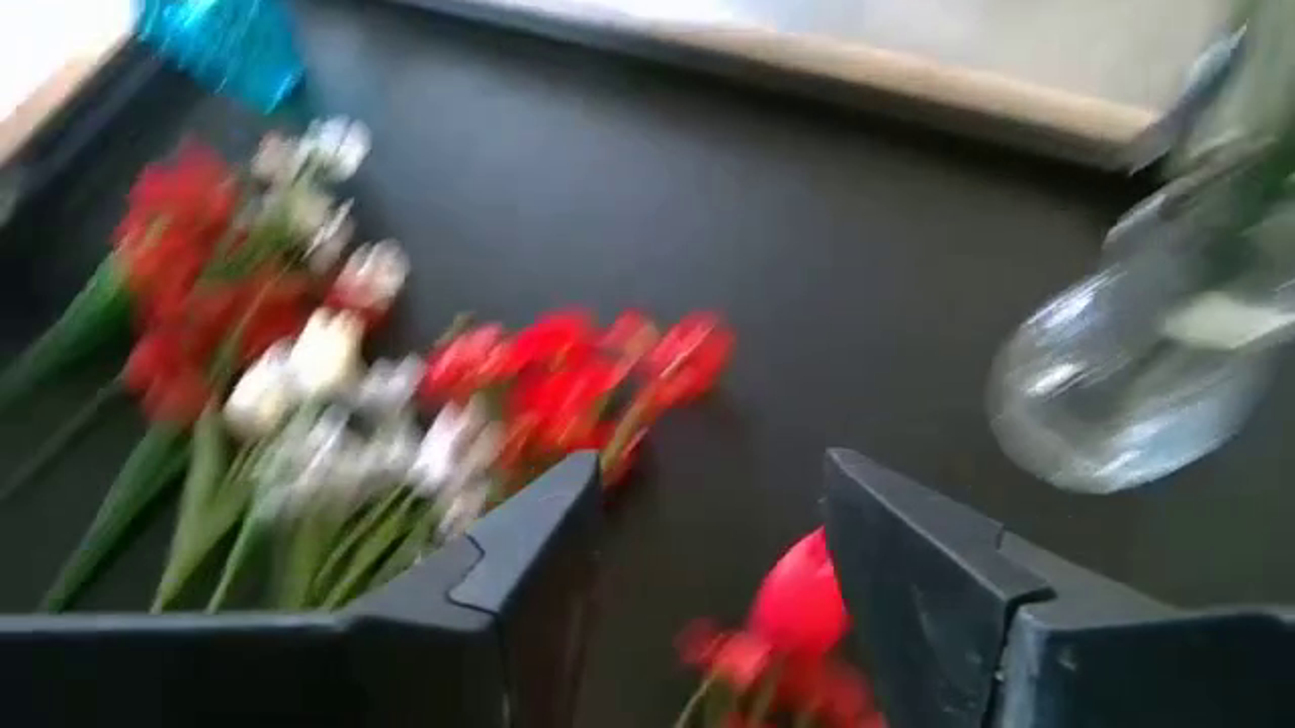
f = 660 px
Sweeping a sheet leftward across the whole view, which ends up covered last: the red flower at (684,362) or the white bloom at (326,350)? The white bloom.
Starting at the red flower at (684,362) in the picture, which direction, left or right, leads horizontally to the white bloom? Left.
